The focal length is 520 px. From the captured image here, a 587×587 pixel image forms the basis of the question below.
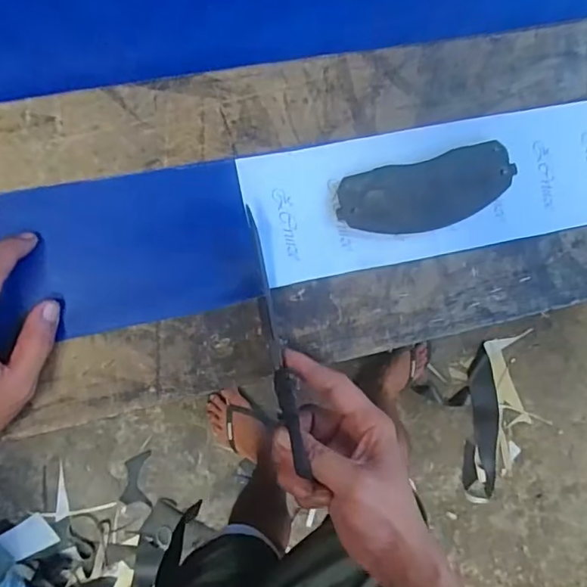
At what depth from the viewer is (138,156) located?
0.392 meters

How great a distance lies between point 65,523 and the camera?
1.265m

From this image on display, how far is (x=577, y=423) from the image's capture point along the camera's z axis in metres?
1.413

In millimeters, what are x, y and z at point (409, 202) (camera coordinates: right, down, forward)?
(93, -73, 419)

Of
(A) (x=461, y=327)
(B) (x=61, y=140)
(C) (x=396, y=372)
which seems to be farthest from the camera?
(C) (x=396, y=372)

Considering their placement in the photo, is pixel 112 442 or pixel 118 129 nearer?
pixel 118 129

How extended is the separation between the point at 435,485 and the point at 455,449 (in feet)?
0.346

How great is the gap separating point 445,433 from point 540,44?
3.637 feet

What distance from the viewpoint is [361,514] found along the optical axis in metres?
0.338

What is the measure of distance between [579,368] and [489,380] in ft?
0.847

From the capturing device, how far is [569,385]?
1403 millimetres

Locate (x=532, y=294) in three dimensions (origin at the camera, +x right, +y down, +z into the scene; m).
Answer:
(0.203, 0.001, 0.447)

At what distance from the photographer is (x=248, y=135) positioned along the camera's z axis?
1.330 ft

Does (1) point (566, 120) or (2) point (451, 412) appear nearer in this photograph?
(1) point (566, 120)

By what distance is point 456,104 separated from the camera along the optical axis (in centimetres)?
43.2

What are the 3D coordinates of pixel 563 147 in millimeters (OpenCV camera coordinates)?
(229, -124, 445)

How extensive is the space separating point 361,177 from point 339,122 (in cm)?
5.0

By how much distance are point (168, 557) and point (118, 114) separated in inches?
18.99

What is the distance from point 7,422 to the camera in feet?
1.206

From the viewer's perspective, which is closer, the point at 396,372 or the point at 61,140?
the point at 61,140

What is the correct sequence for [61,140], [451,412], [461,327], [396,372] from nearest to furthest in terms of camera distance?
[61,140], [461,327], [396,372], [451,412]

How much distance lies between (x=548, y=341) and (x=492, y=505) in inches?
18.15

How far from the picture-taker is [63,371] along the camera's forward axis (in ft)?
1.280
